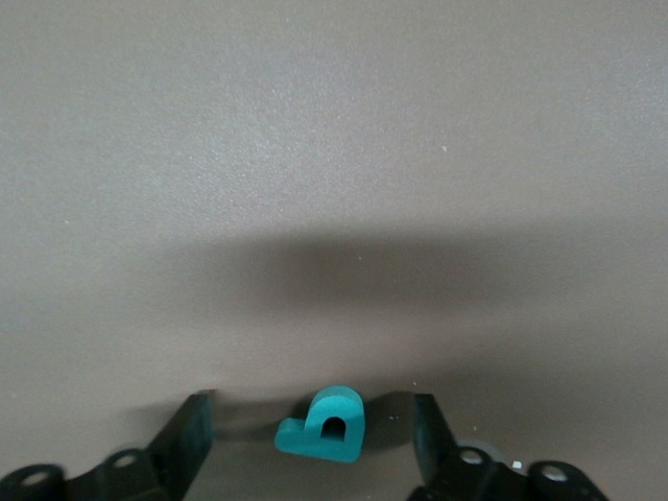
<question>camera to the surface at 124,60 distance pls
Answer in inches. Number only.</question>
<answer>5.4</answer>
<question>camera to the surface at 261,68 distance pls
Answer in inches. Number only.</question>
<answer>5.5</answer>
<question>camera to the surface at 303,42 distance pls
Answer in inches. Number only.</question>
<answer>5.4</answer>
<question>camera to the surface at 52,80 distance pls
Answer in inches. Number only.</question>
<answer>5.4</answer>
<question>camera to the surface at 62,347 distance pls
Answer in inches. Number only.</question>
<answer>5.8</answer>
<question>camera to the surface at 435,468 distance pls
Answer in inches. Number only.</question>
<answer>4.6</answer>
